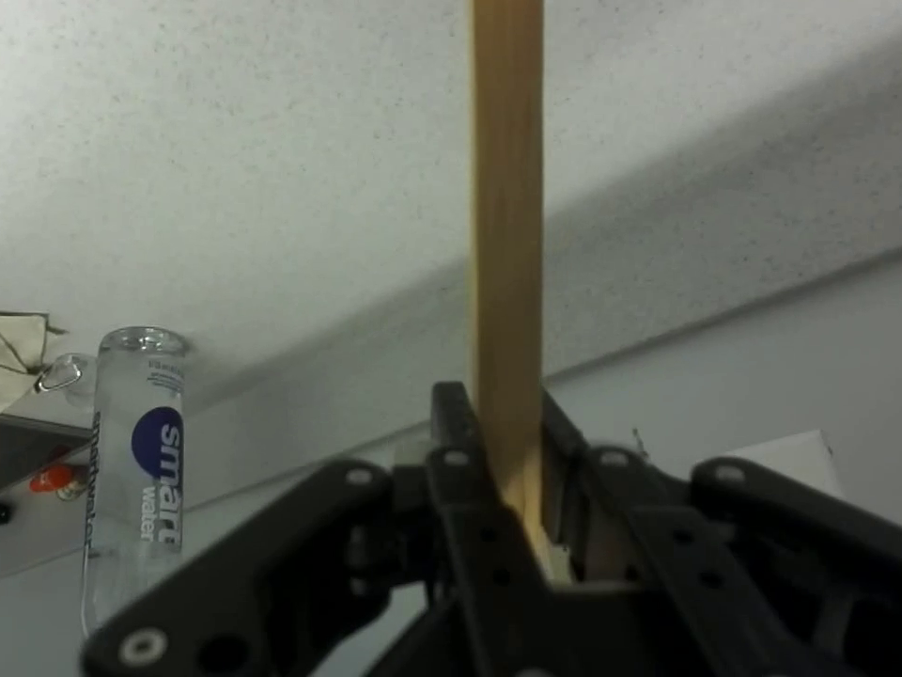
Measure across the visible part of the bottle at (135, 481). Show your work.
Real size: about 7.0 cm
Edges: (88, 479), (182, 483)
Apparent size = sqrt((182 - 88)^2 + (483 - 479)^2) = 94 px
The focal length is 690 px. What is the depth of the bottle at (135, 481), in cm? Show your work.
Distance = focal length * real size / apparent size = 690 * 7.0 / 94 = 51.4 cm
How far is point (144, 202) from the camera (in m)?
0.44
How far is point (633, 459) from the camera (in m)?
0.13
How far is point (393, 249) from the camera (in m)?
0.52
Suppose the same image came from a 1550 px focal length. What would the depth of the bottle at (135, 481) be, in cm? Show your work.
Distance = focal length * real size / apparent size = 1550 * 7.0 / 94 = 115.4 cm
